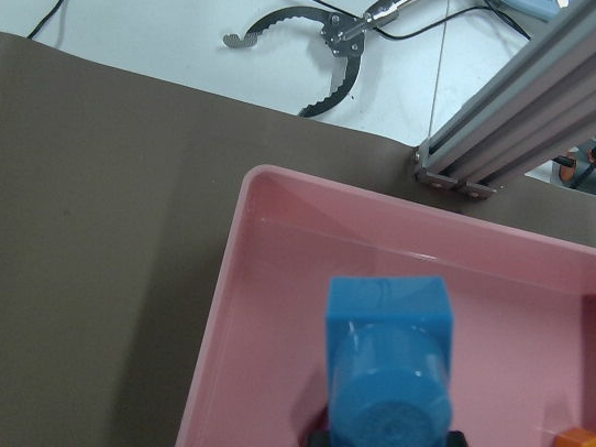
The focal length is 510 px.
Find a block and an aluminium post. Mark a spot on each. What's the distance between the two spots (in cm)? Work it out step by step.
Block: at (388, 370), depth: about 14.5 cm
Aluminium post: at (548, 107), depth: about 27.0 cm
Gap in the image plane: about 13.3 cm
Depth gap = 27.0 - 14.5 = 12.5 cm
Straight-line distance = sqrt(gap in the image plane^2 + depth gap^2) = sqrt(13.3^2 + 12.5^2) = 18.3 cm
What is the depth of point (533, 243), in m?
0.323
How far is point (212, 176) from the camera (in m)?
0.386
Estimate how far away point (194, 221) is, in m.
0.374
